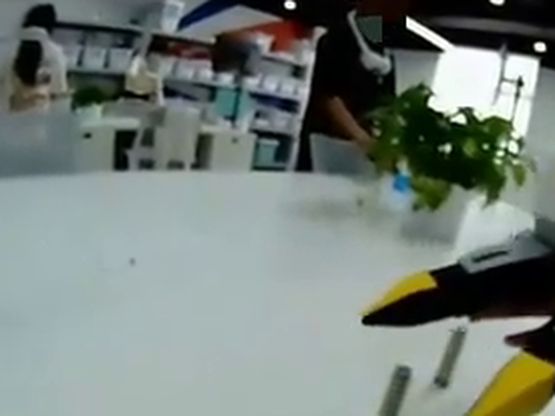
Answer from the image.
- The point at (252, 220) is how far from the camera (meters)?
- 0.811 meters
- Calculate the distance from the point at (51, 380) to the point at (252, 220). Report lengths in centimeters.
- 56.0 centimeters
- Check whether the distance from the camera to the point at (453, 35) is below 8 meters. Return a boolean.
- true
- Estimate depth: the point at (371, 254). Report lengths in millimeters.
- 698 millimeters
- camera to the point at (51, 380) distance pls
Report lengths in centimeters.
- 27.5 centimeters
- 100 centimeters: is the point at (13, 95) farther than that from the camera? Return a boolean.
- true
